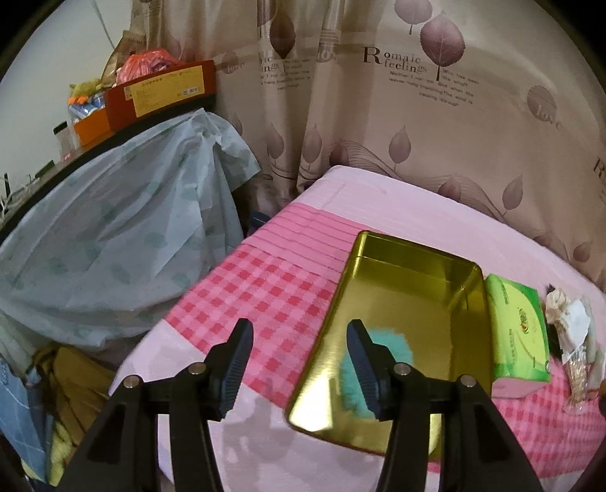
Prompt: Depth order question: does the pale plastic cover seen at [114, 235] come after the gold tin seen at [409, 273] going away from the camera?
[a] Yes
[b] No
Response: a

Prompt: Measure the gold tin seen at [409, 273] to the pale plastic cover seen at [114, 235], straight line.
[a] 154 mm
[b] 677 mm
[c] 323 mm
[d] 1419 mm
Response: b

Prompt: Give the depth of the surface at [292, 133] relative to the camera.
[a] 127 mm
[b] 498 mm
[c] 200 mm
[d] 316 mm
Response: b

Prompt: Depth of the surface at [180, 97] from the viewer?
[a] 711 mm
[b] 481 mm
[c] 1051 mm
[d] 1552 mm
Response: b

Prompt: How far away does the surface at [175, 206] sit from the point where this was shot?
[a] 590 mm
[b] 863 mm
Response: a

Prompt: how far away is the surface at [180, 97] from the surface at [253, 411]
[a] 1316 mm
[b] 2355 mm
[c] 411 mm
[d] 736 mm
Response: d

